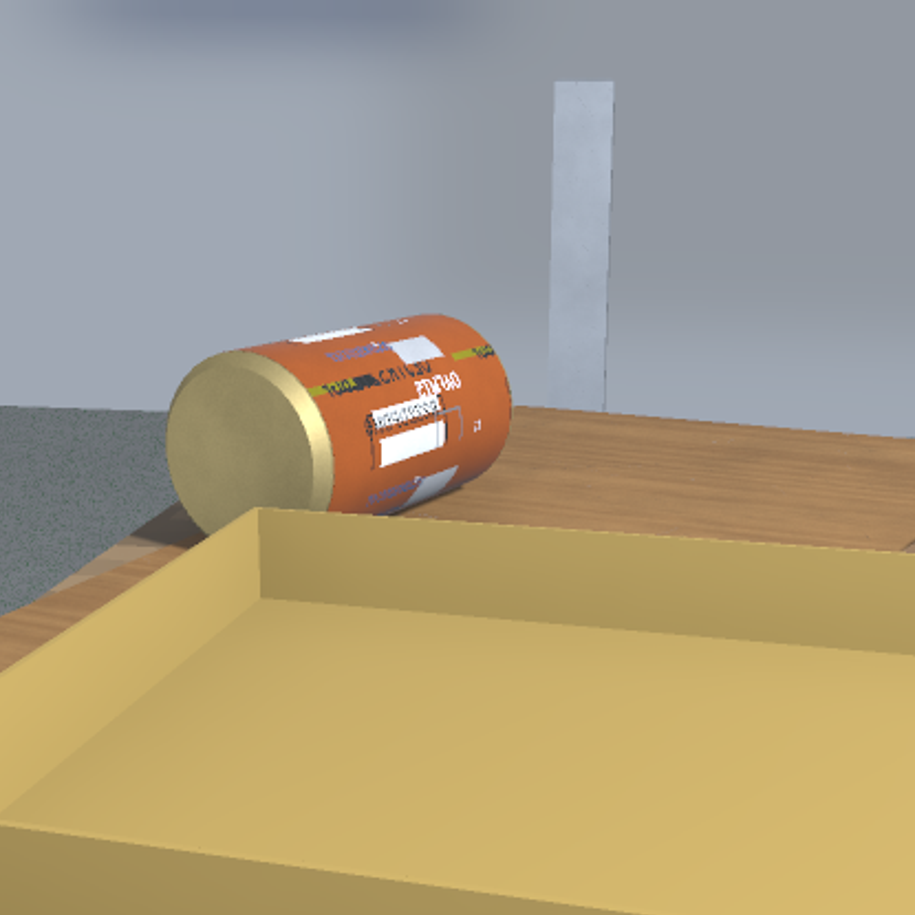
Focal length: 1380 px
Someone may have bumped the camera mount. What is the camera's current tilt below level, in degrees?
13
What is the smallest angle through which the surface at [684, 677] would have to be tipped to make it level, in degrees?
0
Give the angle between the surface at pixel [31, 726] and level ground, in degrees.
90
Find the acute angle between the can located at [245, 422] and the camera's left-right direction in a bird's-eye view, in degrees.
60
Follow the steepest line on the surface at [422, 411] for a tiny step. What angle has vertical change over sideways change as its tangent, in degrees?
74
